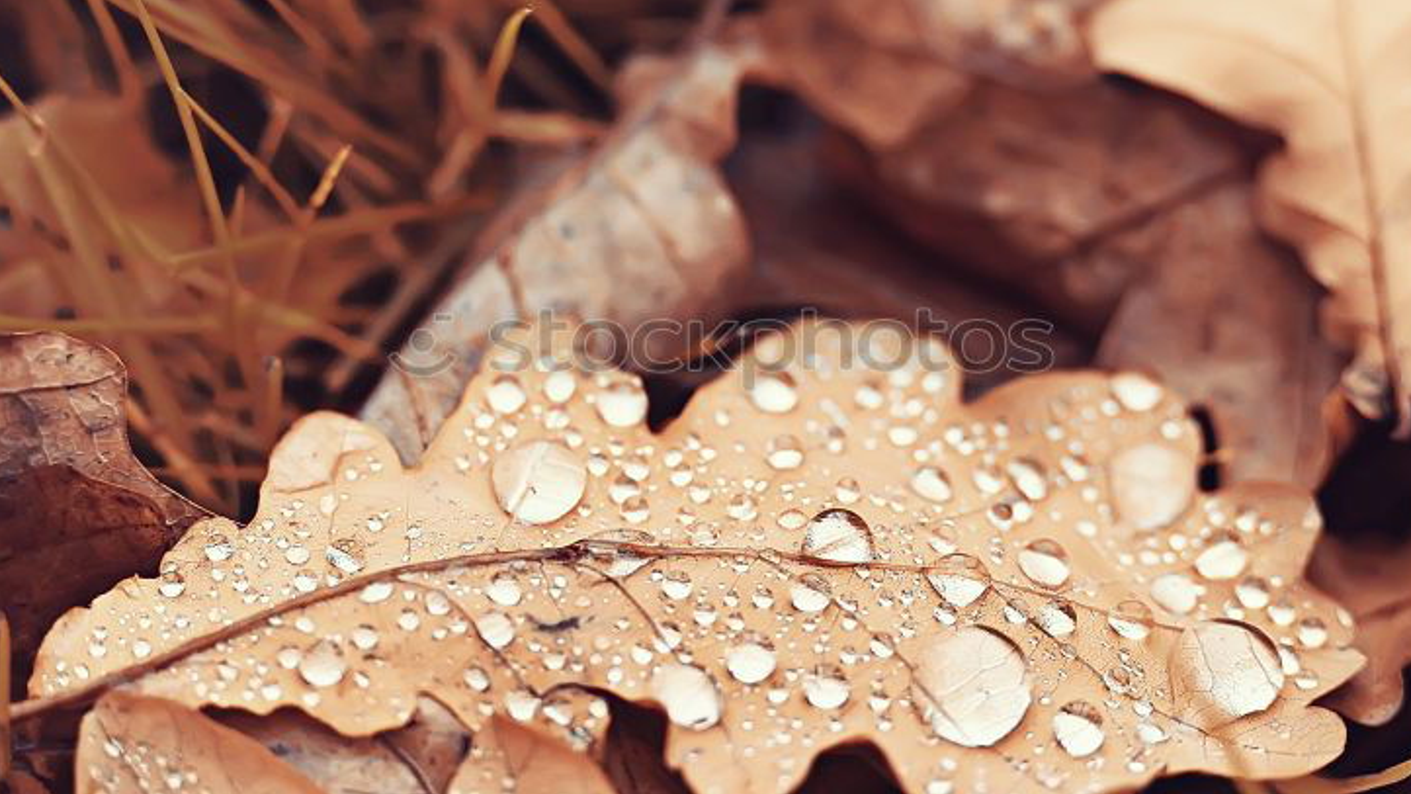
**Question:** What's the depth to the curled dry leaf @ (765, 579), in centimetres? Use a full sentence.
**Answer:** Looking through the camera, the curled dry leaf @ (765, 579) is about 16.3 centimetres away.

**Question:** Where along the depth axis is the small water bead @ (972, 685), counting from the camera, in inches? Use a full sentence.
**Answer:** Looking through the camera, the small water bead @ (972, 685) is about 6.2 inches away.

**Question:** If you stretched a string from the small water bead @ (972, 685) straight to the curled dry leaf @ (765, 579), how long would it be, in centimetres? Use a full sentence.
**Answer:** The distance from the small water bead @ (972, 685) to the curled dry leaf @ (765, 579) is 1.7 centimetres.

